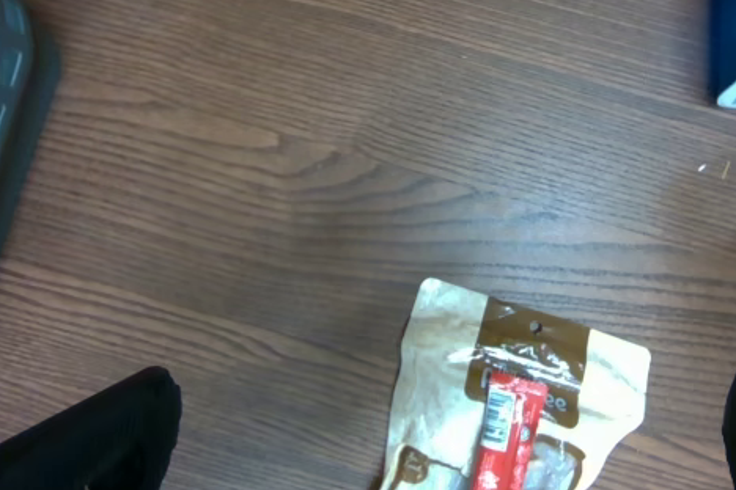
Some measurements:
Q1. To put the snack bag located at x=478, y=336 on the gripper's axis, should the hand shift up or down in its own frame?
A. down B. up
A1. A

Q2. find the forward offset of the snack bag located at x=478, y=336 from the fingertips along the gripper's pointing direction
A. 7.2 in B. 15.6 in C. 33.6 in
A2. A

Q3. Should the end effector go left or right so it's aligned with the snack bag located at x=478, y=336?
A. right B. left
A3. A

